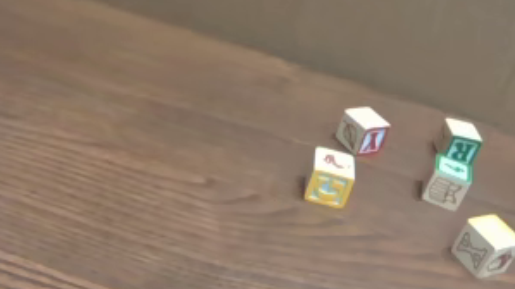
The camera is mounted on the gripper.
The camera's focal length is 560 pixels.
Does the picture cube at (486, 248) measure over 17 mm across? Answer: Yes
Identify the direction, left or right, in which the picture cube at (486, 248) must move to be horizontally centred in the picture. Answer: Left
